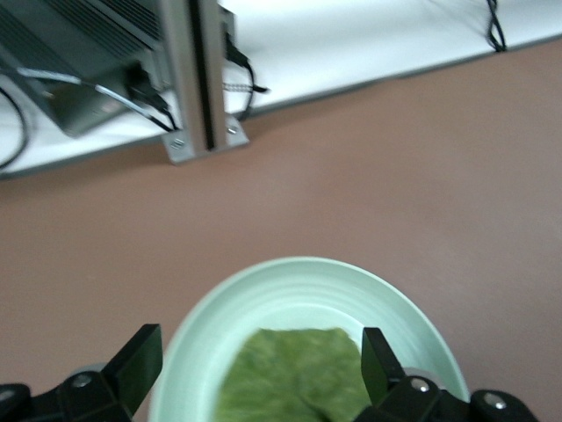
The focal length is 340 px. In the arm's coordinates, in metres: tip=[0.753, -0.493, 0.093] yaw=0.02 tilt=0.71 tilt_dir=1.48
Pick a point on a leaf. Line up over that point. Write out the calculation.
Leaf: at (293, 377)
Spot straight below the gripper: (258, 375)
Offset right in the picture ≈ 0.023 m
Offset up in the picture ≈ -0.001 m
Picture right, in the arm's axes = (cos(yaw), sin(yaw)) = (cos(0.02), sin(0.02)) = (1.000, 0.020)
Picture up, in the arm's axes = (-sin(yaw), cos(yaw)) = (-0.020, 1.000)
Move = offset right × picture right + offset up × picture up = 0.023 × (1.000, 0.020) + (-0.001) × (-0.020, 1.000) = (0.023, -0.001) m
Target = tip + move = (0.753, -0.493) + (0.023, -0.001) = (0.776, -0.494) m
Distance to move = √(0.023² + (-0.001)²) = 0.023 m
Already lined up (within 0.02 m)? 0.023 ≥ 0.02, so no
